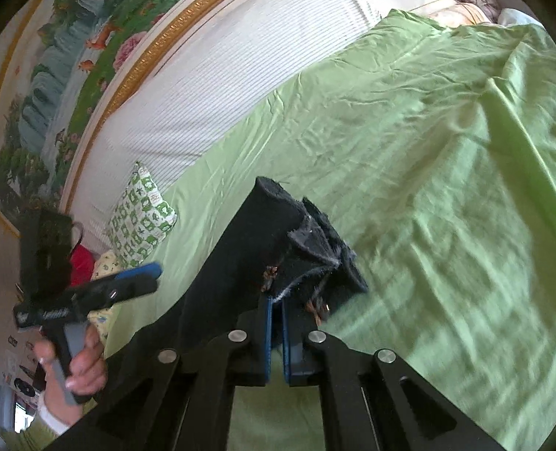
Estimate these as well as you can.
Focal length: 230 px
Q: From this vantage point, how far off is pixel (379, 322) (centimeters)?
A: Roughly 10 centimeters
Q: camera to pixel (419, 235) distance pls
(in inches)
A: Roughly 4 inches
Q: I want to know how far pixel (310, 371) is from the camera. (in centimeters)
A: Roughly 6 centimeters
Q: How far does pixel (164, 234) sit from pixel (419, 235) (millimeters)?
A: Roughly 631 millimeters
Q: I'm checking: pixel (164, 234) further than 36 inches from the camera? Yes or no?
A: No
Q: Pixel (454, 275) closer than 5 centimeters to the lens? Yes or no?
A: No
